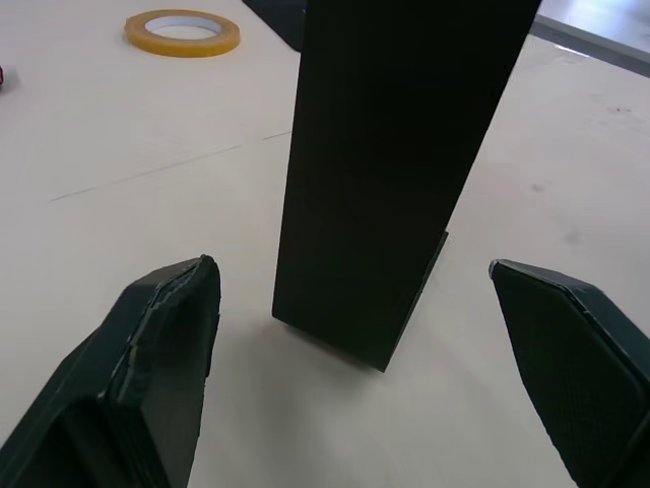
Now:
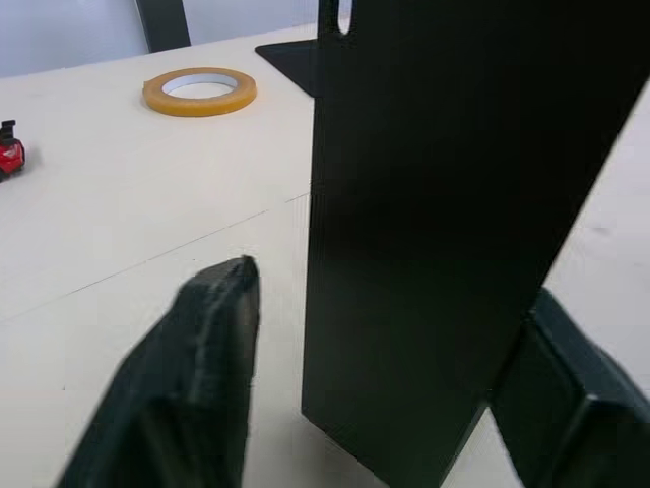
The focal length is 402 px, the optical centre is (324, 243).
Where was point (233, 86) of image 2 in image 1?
[216, 32]
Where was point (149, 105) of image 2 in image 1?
[131, 41]
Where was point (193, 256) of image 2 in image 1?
[174, 180]
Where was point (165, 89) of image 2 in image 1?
[148, 27]
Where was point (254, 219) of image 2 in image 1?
[233, 152]
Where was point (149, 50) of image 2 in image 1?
out of view
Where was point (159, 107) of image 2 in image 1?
[142, 43]
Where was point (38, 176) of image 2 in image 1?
[16, 97]
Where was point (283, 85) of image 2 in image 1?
[267, 36]
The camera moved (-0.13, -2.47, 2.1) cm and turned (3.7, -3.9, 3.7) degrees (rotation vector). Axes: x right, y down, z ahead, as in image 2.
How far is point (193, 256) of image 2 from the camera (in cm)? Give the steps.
In image 1: (174, 180)
Lens distortion: small
With the camera's turn undone = (174, 180) rotated by (-3.7, 3.9, -3.7) degrees = (203, 216)
Parallax in y = 216 - 256 = -40 px
Pixels from centre = 216 - 243 = -27 px
Depth = (focal length × move down - pixels from centre × move ahead) / parallax = (402 × (-2.47) - (-27) × 2.1) / (-40) = (-992.94 - (-56.7)) / (-40) = -936.24 / (-40) = 23.4 cm
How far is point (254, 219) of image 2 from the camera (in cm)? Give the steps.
In image 1: (233, 152)
Lens distortion: small
With the camera's turn undone = (233, 152) rotated by (-3.7, 3.9, -3.7) degrees = (258, 185)
Parallax in y = 185 - 219 = -34 px
Pixels from centre = 185 - 243 = -58 px
Depth = (focal length × move down - pixels from centre × move ahead) / parallax = (402 × (-2.47) - (-58) × 2.1) / (-34) = (-992.94 - (-121.8)) / (-34) = -871.14 / (-34) = 25.6 cm
